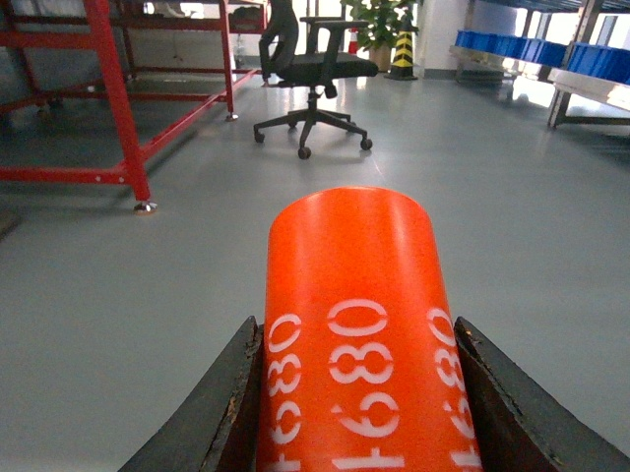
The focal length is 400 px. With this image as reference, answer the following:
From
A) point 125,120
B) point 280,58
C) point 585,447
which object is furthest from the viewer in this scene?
point 280,58

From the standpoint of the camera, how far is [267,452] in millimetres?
74

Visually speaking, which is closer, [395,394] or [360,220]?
[395,394]

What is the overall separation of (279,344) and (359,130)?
6.981ft

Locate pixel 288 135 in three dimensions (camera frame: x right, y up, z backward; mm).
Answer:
(-188, 637, -2304)

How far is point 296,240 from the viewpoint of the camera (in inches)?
3.53

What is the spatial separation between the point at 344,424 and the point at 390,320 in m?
0.021

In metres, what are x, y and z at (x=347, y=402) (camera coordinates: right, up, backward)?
(0.005, -0.028, -0.069)

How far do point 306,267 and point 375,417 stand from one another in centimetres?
3.2

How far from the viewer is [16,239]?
1.241 meters

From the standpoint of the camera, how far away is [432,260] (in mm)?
88

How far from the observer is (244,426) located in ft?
0.225

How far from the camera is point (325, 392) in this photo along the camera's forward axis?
0.071 meters

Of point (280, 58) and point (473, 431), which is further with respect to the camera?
point (280, 58)

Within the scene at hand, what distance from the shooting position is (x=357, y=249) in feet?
0.279

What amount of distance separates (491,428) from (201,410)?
0.168ft

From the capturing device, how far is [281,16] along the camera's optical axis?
178.8 cm
